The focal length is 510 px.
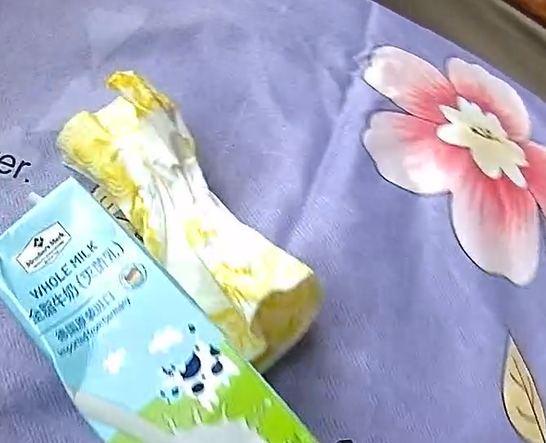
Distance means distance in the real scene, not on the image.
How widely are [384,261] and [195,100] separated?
123mm

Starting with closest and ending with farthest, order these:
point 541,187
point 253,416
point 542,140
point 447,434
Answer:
point 253,416 < point 447,434 < point 541,187 < point 542,140

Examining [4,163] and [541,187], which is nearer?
[4,163]

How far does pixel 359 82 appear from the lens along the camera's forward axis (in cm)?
28.0

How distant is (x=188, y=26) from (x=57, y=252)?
0.185 m

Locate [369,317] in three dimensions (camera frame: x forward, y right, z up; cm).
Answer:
(20.7, 4.1, -3.9)

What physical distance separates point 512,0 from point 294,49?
0.687 m

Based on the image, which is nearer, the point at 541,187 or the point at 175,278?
the point at 175,278

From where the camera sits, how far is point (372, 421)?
0.612ft

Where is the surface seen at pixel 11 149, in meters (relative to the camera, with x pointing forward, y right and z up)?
(0.218, -0.123, 0.039)

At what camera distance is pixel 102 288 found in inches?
5.91

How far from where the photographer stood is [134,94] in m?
0.188

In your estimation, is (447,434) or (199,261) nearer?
(199,261)

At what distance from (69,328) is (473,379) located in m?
0.169

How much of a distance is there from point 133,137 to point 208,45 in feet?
0.343

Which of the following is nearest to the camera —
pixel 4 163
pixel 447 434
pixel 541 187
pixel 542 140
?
pixel 447 434

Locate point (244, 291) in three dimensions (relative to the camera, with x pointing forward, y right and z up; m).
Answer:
(0.156, -0.009, -0.022)

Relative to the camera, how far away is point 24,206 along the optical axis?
0.207m

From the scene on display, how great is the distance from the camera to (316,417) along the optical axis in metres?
0.183

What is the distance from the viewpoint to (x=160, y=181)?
0.196m

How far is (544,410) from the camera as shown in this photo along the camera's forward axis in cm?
20.7

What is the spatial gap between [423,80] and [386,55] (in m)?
0.027

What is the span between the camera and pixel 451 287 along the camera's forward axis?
221mm
